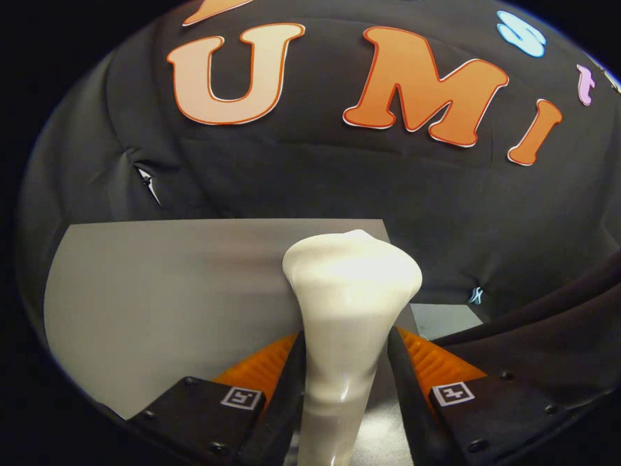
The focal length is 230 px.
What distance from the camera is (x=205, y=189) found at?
0.710 meters

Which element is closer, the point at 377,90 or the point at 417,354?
the point at 417,354

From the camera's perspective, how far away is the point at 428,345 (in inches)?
4.07

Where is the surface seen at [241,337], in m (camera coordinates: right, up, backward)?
(-0.058, -0.092, -0.160)

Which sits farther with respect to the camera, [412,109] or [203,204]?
[203,204]

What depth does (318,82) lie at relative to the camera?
41.7 centimetres

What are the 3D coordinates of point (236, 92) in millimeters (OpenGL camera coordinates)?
(-203, 397, -449)

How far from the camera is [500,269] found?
0.783 metres

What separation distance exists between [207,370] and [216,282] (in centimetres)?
9.1

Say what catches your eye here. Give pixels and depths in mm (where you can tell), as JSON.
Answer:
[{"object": "grey desk", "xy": [159, 298], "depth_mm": 179}, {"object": "white garment steamer", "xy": [345, 312]}]

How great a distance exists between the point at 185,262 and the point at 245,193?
1.737ft

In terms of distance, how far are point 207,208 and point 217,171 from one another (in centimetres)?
18.2

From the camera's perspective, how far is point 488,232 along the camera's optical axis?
64.7 cm

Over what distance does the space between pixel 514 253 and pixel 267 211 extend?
1029mm

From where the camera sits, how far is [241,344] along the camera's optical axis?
155mm

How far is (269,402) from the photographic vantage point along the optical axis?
6.4 cm

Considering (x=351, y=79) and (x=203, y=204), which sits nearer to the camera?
(x=351, y=79)

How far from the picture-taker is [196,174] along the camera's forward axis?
0.667 m
